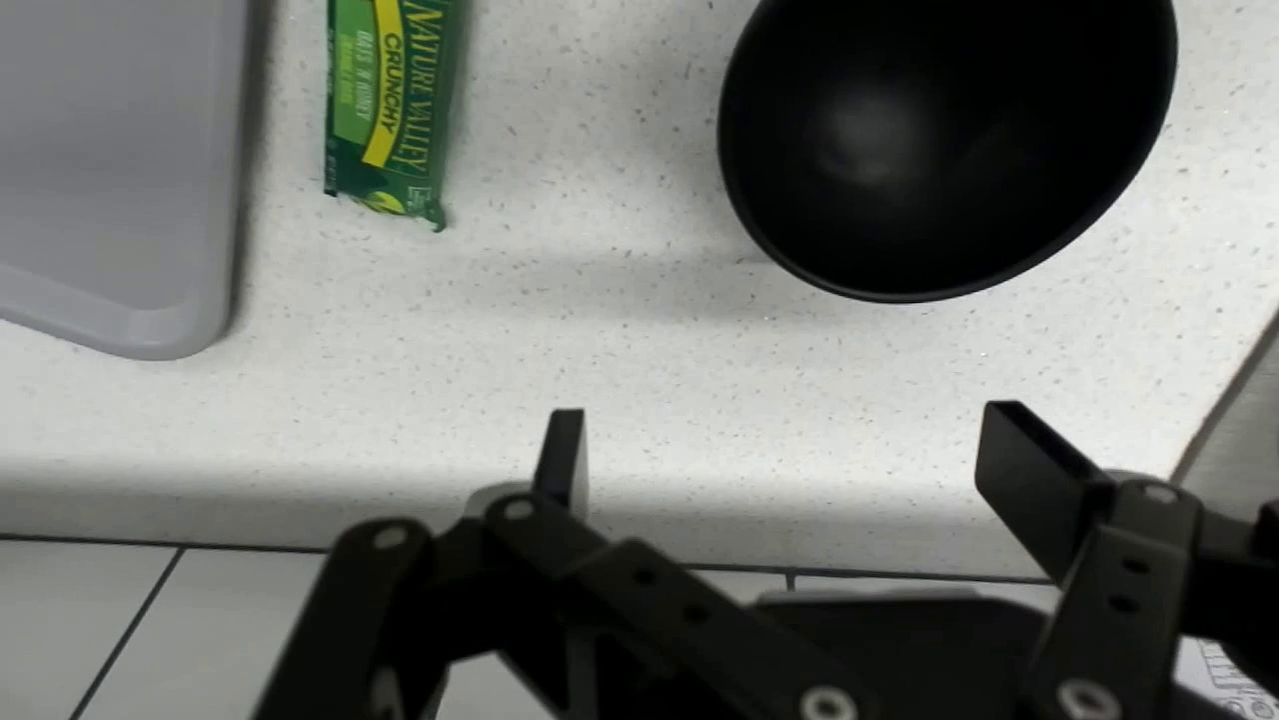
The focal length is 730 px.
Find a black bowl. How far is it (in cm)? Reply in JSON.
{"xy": [939, 123], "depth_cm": 25.7}
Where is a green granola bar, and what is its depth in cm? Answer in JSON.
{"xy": [393, 36], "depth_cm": 23.8}
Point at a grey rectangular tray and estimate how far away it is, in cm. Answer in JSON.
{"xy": [122, 68], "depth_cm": 27.5}
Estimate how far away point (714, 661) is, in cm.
7.5
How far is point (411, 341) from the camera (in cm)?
35.9
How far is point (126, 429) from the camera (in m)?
0.419
